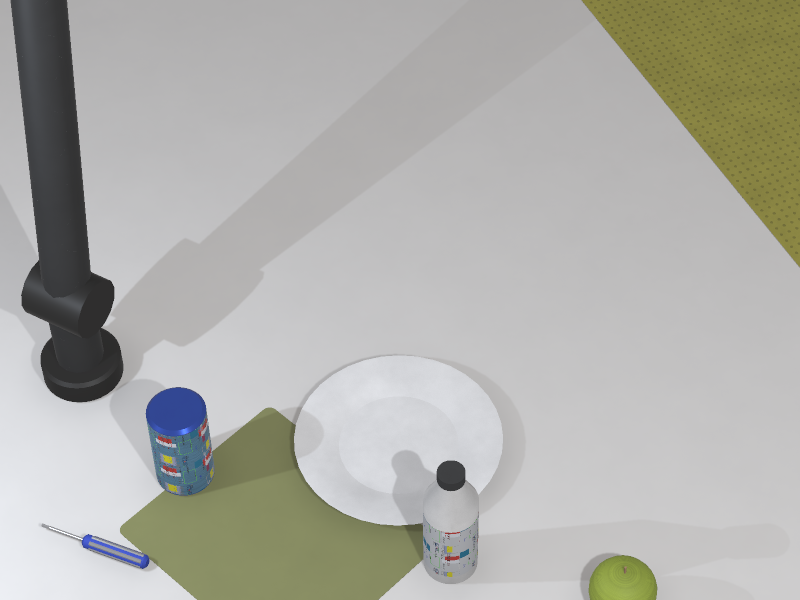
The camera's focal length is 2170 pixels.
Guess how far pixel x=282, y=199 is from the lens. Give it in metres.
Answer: 2.72
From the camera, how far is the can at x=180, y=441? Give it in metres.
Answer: 2.35
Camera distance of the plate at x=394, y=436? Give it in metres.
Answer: 2.48
